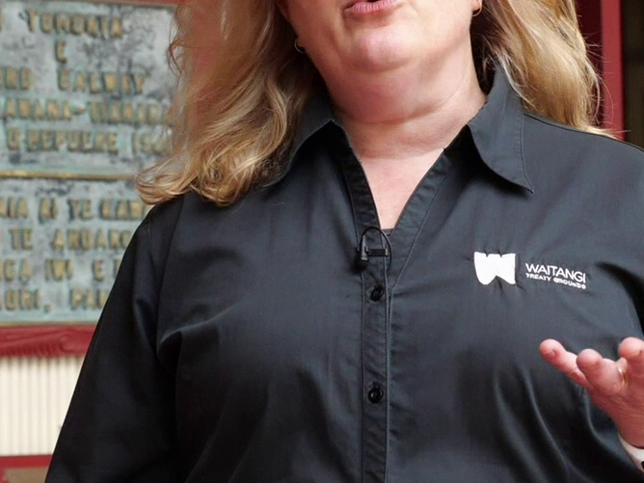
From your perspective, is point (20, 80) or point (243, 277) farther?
point (20, 80)

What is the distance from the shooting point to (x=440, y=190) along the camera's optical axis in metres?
2.11

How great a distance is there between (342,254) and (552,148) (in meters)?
0.25

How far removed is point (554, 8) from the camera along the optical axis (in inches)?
92.8

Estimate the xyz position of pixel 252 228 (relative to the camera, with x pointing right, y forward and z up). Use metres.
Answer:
(-0.07, 2.12, 0.01)

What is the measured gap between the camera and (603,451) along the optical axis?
198cm

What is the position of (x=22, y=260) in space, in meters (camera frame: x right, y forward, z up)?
(-0.62, 4.44, -0.04)

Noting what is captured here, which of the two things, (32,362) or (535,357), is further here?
(32,362)

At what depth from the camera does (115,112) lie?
4555mm

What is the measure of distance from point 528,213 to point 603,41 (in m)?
3.27

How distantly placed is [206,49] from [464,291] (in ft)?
1.83

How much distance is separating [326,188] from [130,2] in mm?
2512

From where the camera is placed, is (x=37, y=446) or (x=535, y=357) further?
(x=37, y=446)

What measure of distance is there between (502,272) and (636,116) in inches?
135

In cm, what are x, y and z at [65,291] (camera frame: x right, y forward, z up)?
(-54, 450, -10)

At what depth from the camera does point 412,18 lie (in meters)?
2.14

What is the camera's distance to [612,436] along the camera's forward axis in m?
1.99

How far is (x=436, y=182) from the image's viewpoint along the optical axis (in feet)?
6.93

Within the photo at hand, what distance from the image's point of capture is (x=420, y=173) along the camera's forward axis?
2.15 m

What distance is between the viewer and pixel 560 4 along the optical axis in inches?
93.8

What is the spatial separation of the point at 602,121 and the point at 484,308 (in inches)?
119
